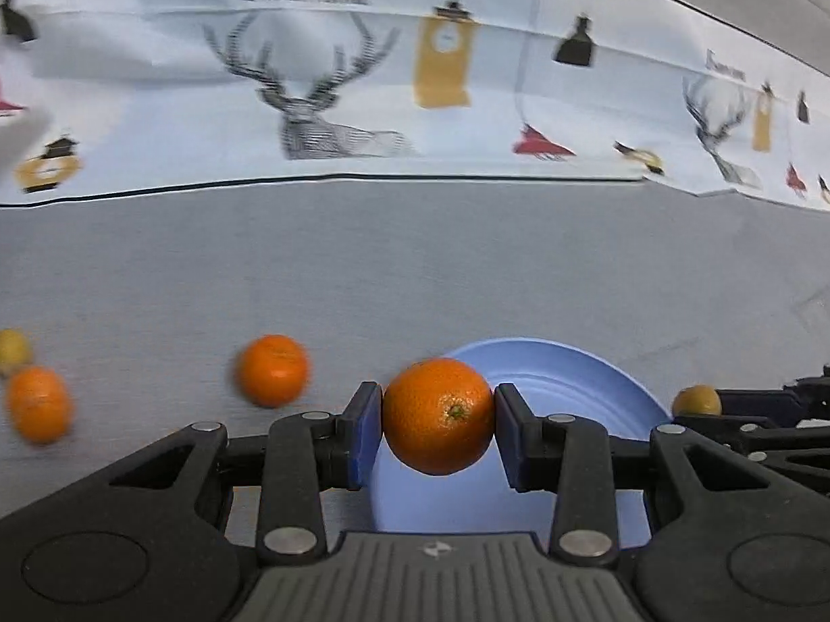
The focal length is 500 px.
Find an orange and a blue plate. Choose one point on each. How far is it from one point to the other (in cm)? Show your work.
Orange: pixel (437, 405), depth ≈ 14.0 cm
Blue plate: pixel (557, 377), depth ≈ 31.4 cm
Difference in the image plane ≈ 8.1 cm
Depth difference = 31.4 - 14.0 = 17.4 cm
Distance = √(difference in the image plane² + depth difference²) = √(8.1² + 17.4²) = 19.2 cm
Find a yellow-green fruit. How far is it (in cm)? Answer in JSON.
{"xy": [699, 399], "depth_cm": 21.6}
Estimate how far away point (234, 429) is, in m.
0.241
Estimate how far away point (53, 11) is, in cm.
29.1
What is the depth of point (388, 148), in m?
0.459
